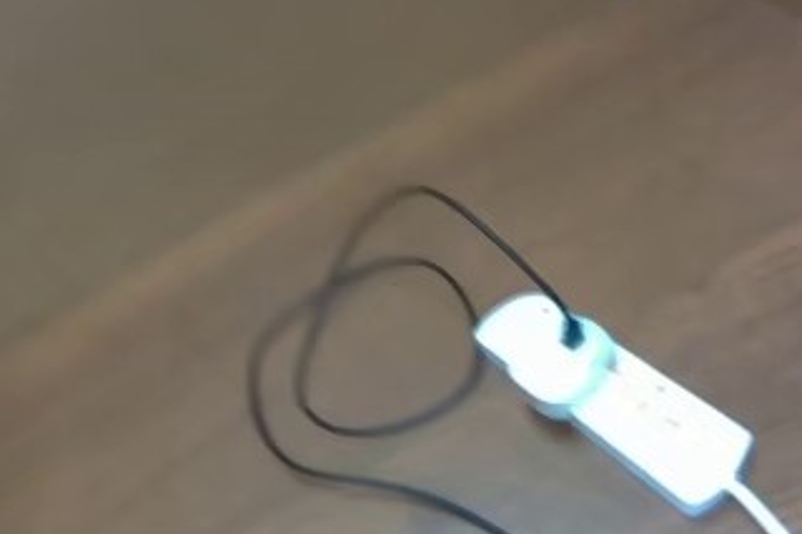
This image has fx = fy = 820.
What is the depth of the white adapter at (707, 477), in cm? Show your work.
Real size: about 6.7 cm
Edge pixels: (684, 509), (744, 429)
Size in the image = sqrt((744 - 684)^2 + (509 - 429)^2) = 100 px
Distance = focal length * real size / size in the image = 820 * 6.7 / 100 = 54.9 cm
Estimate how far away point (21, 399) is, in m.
0.826
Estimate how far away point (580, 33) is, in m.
0.849
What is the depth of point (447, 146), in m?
0.820
